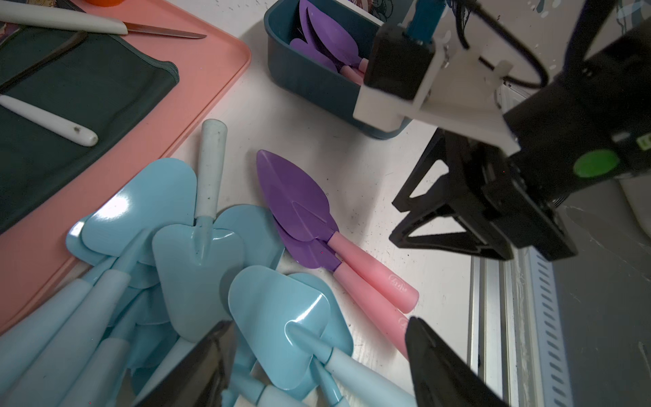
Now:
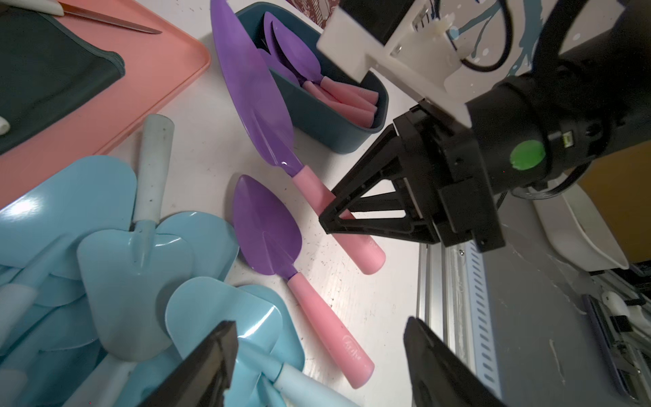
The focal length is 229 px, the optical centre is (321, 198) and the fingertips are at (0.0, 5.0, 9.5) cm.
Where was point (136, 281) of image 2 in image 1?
[199, 270]
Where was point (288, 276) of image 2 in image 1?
[333, 268]
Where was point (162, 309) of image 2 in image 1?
[225, 294]
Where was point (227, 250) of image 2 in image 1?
[275, 241]
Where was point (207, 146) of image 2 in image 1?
[252, 141]
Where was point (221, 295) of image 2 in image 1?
[274, 282]
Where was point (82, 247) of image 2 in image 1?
[155, 241]
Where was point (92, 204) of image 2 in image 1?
[162, 202]
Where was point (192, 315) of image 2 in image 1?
[250, 301]
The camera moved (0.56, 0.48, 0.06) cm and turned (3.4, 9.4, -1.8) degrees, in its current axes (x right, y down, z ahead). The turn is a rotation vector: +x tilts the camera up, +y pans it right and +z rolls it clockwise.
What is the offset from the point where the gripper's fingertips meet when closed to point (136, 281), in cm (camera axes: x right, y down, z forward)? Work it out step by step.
Match in image 1: (199, 270)
Lens distortion: small
With the camera's turn undone = (199, 270) rotated by (-3.4, -9.4, 1.8) degrees = (139, 289)
Disparity in y = 289 − 281 = 8 px, too small to triangulate
Depth ≈ 16.3 cm
Right of the camera ≈ -13.2 cm
Down from the camera ≈ 5.5 cm
Offset = (right, down, depth) − fingertips = (-13.2, 5.5, 16.3) − (0.0, 5.0, 9.5) = (-13.2, 0.5, 6.8) cm
Between the fingers? no
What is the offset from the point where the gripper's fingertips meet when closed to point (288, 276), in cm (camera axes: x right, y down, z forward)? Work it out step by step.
Match in image 1: (333, 268)
Lens distortion: small
With the camera's turn undone = (333, 268) rotated by (-3.4, -9.4, 1.8) degrees = (293, 283)
Disparity in y = 283 − 276 = 7 px, too small to triangulate
Depth ≈ 22.6 cm
Right of the camera ≈ -3.2 cm
Down from the camera ≈ 7.2 cm
Offset = (right, down, depth) − fingertips = (-3.2, 7.2, 22.6) − (0.0, 5.0, 9.5) = (-3.2, 2.2, 13.1) cm
Between the fingers? no
